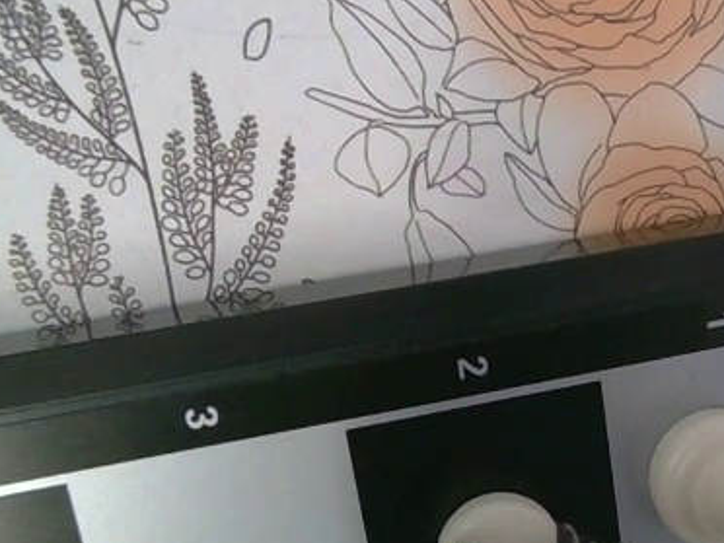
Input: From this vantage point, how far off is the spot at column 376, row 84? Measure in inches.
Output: 4.3 in
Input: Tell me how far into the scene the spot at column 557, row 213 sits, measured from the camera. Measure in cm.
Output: 11.3 cm
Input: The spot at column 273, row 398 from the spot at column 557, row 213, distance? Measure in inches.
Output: 1.8 in
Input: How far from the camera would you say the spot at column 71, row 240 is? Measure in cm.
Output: 11.3 cm
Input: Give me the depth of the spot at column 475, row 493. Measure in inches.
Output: 4.0 in
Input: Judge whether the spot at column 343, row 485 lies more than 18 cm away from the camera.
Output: no
